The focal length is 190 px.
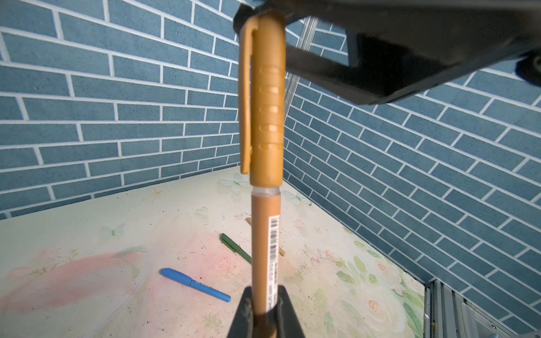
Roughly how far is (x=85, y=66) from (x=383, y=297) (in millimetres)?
784

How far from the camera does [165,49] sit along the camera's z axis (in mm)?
400

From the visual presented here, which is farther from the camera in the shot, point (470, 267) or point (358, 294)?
point (470, 267)

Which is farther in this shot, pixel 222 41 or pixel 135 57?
pixel 222 41

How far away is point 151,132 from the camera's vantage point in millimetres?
471

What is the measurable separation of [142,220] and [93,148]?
0.571 ft

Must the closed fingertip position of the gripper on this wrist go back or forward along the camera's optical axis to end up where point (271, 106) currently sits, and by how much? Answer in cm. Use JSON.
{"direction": "back", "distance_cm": 2.9}

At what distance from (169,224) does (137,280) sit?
13.6cm

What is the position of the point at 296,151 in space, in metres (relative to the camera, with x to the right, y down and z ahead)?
(0.144, -0.131, 0.815)

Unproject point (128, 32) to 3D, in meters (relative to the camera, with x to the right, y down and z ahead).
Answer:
(-0.247, -0.261, 0.347)

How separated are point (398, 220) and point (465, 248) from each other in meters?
0.17

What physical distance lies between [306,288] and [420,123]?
52.6cm

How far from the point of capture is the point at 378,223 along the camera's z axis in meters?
0.67

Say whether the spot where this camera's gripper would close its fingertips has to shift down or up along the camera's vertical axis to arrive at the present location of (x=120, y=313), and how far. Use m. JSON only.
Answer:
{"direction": "down", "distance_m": 0.138}

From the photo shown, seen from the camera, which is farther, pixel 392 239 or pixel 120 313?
pixel 392 239

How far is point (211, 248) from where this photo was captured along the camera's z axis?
1.445 feet

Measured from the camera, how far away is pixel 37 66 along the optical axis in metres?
0.30

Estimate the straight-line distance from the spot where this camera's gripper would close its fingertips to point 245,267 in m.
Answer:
0.36

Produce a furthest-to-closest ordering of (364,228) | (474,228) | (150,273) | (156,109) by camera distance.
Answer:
(364,228) → (474,228) → (156,109) → (150,273)

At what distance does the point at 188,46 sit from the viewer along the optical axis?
42.7 centimetres

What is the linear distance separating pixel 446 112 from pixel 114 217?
85.4 centimetres

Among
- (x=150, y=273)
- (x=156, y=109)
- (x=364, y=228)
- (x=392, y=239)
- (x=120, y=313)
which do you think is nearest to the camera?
(x=120, y=313)

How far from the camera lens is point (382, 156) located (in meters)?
0.61

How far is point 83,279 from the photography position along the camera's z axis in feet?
1.04

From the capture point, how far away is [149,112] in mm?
442

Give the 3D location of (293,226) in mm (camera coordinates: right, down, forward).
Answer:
(94, 121, 592)

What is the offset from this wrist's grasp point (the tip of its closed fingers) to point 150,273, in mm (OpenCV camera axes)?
(-211, 105, 264)
